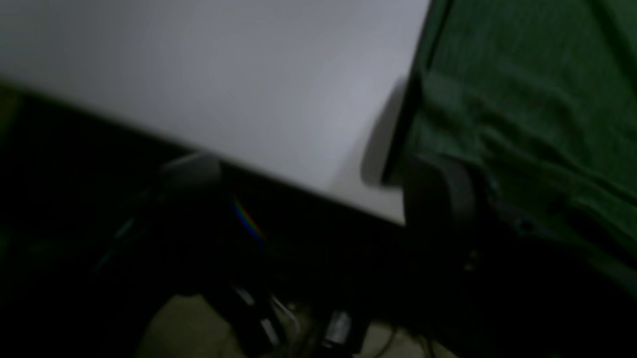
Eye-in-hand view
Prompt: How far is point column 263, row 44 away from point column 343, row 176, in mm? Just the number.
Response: 78

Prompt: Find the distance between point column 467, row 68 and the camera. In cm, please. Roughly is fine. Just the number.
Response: 20

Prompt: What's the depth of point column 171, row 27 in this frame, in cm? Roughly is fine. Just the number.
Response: 15

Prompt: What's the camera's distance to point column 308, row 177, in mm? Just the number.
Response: 169

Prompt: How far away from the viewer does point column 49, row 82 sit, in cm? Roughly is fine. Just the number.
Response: 13

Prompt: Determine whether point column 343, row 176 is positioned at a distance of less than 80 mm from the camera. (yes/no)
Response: no

